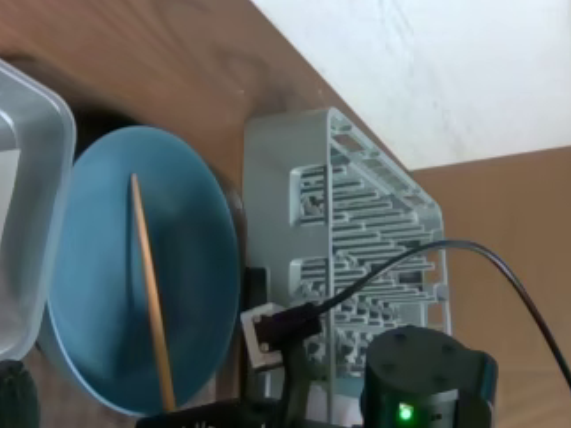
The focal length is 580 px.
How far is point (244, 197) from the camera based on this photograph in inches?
24.16

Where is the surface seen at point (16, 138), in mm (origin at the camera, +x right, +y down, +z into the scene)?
(-140, -39, 302)

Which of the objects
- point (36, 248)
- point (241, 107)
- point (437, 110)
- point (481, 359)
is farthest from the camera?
point (437, 110)

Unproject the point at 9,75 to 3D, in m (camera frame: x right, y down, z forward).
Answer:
(-0.129, -0.065, 0.269)

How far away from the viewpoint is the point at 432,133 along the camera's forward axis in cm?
104.8

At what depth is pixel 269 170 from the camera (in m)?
0.610

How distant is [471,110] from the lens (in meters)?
0.956

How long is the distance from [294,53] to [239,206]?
286mm

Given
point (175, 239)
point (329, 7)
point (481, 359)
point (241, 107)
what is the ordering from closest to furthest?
point (481, 359) → point (175, 239) → point (241, 107) → point (329, 7)

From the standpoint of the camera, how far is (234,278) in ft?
1.632

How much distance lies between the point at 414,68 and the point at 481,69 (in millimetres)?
102

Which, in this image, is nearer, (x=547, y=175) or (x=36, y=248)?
(x=36, y=248)

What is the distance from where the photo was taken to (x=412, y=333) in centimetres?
32.5

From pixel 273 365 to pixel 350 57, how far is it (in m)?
0.559

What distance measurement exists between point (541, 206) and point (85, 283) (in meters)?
0.899

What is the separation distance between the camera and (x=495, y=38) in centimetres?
76.5

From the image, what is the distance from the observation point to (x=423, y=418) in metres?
0.285

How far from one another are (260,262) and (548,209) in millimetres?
695

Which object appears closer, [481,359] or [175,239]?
[481,359]

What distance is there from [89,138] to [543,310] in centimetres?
87.0

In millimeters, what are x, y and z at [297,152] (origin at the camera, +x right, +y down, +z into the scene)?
(13, -64, 601)

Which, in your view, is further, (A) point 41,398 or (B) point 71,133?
(A) point 41,398

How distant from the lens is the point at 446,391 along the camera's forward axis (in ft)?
0.924
